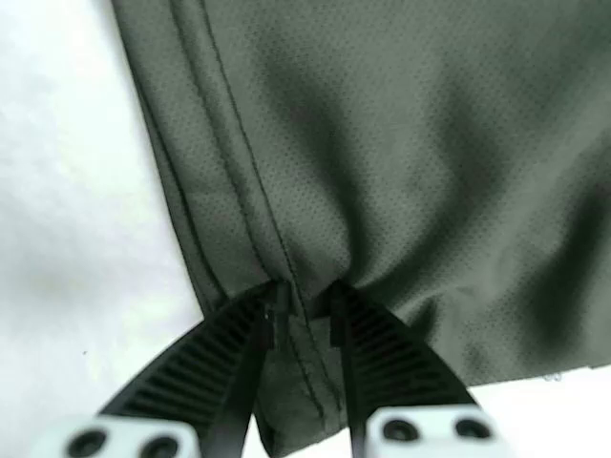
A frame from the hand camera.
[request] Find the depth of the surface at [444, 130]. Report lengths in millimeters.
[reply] I'd estimate 114 mm.
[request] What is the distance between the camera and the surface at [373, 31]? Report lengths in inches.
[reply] The surface at [373, 31] sits about 4.1 in away.
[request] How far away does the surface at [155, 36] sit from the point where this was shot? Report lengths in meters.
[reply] 0.104 m or so.
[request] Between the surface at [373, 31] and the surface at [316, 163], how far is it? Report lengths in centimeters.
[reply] About 3.5 cm, straight-line.
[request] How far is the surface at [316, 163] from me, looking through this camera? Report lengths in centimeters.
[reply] Roughly 11.5 cm.
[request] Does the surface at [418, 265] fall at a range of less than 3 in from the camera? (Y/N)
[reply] N.
